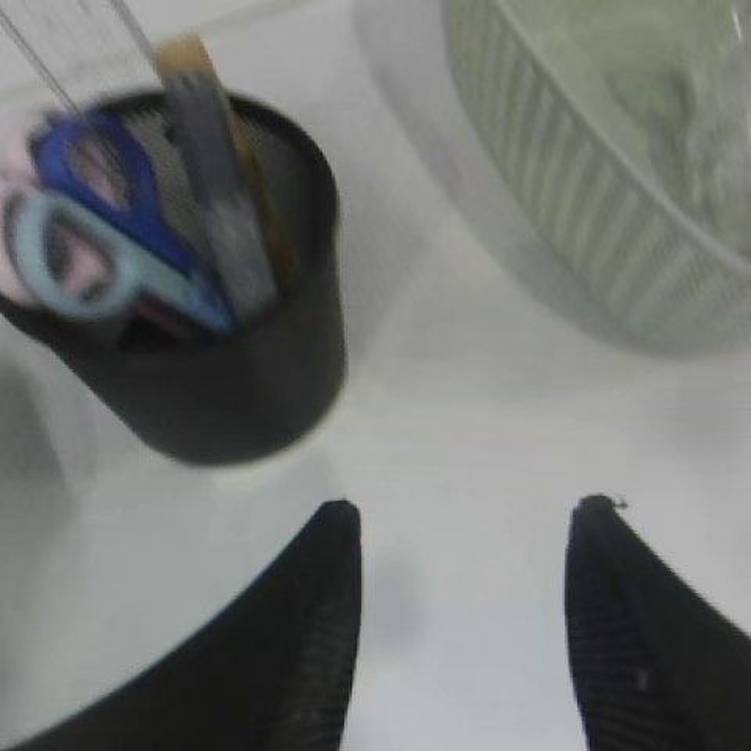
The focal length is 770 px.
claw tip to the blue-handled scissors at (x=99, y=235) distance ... 11.7cm
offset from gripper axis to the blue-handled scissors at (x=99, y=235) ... 8.4cm to the left, then 3.3cm up
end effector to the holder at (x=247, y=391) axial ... 7.9cm
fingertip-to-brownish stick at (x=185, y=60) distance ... 13.2cm
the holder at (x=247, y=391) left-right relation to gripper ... left
